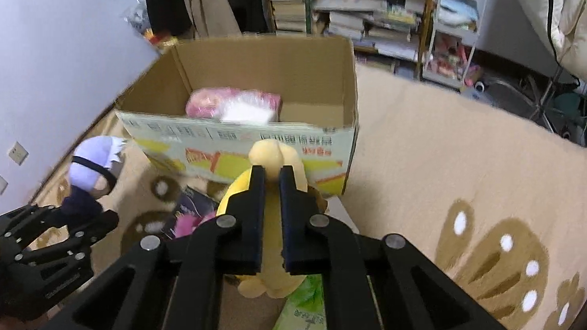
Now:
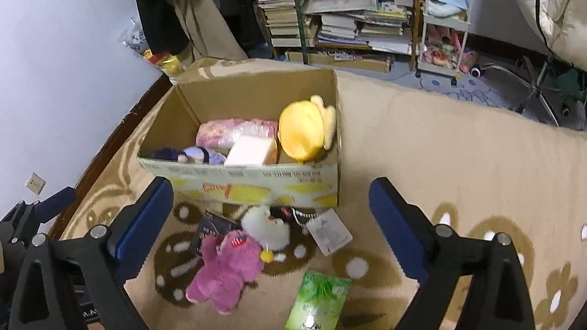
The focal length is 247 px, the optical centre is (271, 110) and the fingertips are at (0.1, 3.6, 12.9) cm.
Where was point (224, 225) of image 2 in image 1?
[206, 204]
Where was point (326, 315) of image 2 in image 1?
[322, 323]
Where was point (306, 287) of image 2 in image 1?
[301, 288]
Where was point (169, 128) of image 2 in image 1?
[157, 89]
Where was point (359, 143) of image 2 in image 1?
[367, 130]
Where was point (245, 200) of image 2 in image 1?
[234, 176]
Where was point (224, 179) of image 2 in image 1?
[212, 144]
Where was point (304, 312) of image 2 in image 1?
[296, 319]
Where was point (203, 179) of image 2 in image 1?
[187, 143]
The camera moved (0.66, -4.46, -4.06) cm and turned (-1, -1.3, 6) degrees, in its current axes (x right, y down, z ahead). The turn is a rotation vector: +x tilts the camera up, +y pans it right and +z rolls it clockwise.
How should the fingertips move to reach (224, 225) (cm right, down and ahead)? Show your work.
In image 1: (206, 204)
Lens distortion: too large to triangulate
Depth ≈ 28.9 cm
Right of the camera ≈ -6.0 cm
Down from the camera ≈ 14.8 cm
From the fingertips = (right, down, depth) − fingertips = (-6.0, 14.8, 28.9) − (0.1, 3.6, 12.9) = (-6.1, 11.2, 16.0) cm
Between the fingers? no
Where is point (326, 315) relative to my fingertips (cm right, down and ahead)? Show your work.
In image 1: (322, 323)
Lens distortion: too large to triangulate
Depth ≈ 18.5 cm
Right of the camera ≈ 5.7 cm
Down from the camera ≈ 21.3 cm
From the fingertips = (right, down, depth) − fingertips = (5.7, 21.3, 18.5) − (0.1, 3.6, 12.9) = (5.6, 17.7, 5.6) cm
Between the fingers? no
